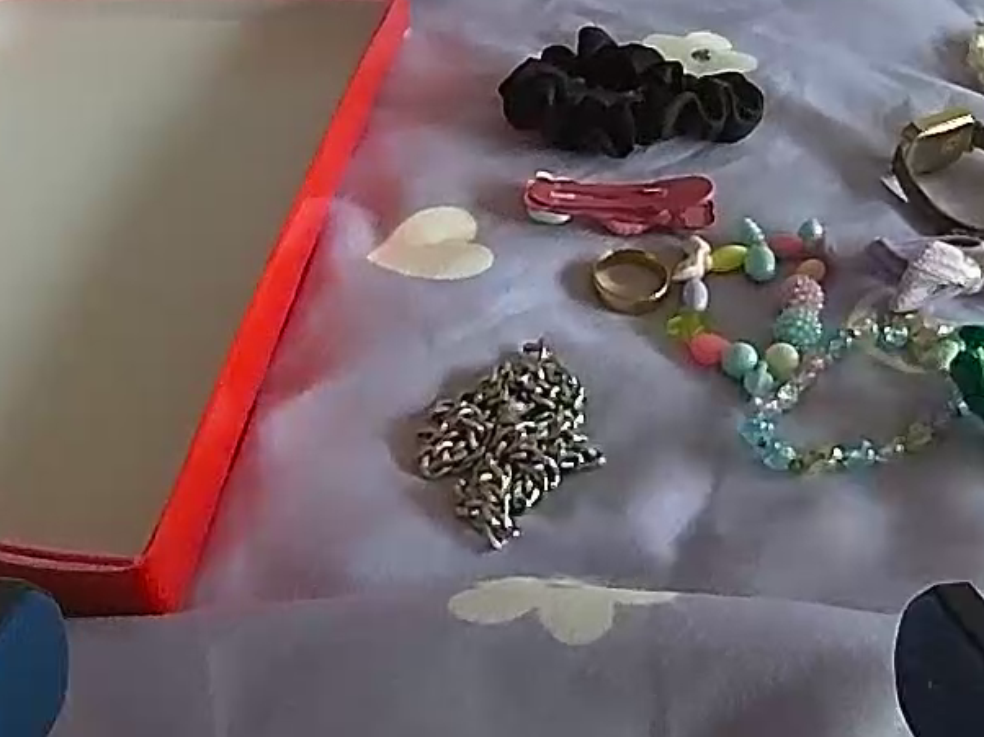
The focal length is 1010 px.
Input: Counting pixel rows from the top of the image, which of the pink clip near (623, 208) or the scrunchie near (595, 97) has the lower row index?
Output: the scrunchie
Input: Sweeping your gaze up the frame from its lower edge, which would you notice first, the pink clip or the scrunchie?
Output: the pink clip
